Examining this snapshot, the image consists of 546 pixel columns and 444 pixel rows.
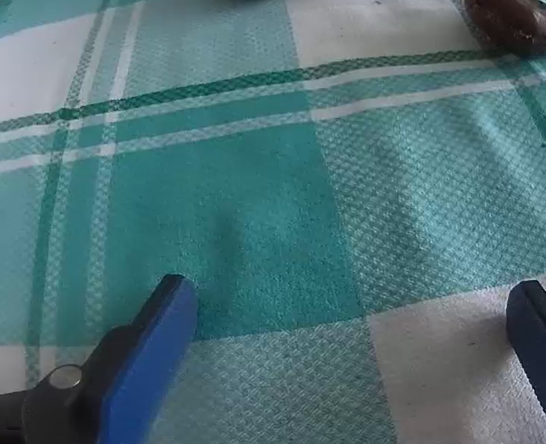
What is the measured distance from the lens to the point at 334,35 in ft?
0.584

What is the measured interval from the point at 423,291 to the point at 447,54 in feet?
0.333

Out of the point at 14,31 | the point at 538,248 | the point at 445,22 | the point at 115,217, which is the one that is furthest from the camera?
the point at 14,31

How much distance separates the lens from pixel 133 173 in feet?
0.501

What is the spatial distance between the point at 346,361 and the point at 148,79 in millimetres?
134

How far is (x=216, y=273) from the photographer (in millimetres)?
130

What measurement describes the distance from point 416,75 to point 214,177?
0.275 feet

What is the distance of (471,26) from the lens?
0.565 feet

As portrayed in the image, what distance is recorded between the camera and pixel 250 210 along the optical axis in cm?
13.9

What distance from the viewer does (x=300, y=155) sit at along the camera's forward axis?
14.7 centimetres

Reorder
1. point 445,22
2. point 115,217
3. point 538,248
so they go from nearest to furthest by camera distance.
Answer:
point 538,248 → point 115,217 → point 445,22

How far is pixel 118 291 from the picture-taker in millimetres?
130

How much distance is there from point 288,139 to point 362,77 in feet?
0.129

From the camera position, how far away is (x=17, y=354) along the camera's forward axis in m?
0.123

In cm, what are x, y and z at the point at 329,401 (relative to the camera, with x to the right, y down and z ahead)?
(1.3, 4.5, 10.7)

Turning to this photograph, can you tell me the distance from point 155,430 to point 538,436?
9.6 cm

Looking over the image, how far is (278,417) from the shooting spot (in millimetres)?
108

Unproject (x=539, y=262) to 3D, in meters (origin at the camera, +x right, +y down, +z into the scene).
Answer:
(0.075, 0.014, 0.116)

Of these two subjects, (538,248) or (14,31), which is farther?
(14,31)

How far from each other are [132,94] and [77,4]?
10.0 centimetres

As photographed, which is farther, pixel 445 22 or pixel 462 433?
pixel 445 22

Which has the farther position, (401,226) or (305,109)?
(305,109)

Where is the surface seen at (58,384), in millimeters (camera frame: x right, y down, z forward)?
(-42, 32, 78)
